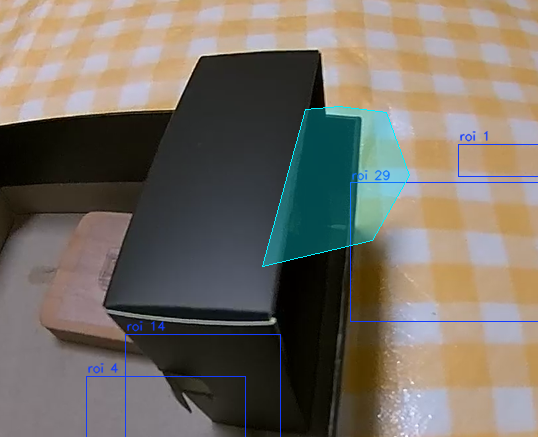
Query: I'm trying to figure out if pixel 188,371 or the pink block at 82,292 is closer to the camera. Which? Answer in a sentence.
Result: The nearer one is pixel 188,371.
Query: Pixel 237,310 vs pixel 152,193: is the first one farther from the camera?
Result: no
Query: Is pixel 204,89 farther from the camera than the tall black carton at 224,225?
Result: yes
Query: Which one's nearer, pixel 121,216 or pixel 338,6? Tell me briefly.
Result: Closer: pixel 121,216
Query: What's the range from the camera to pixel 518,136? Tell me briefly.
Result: Somewhere near 254 mm.
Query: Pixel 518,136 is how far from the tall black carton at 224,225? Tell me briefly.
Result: Just about 209 mm.
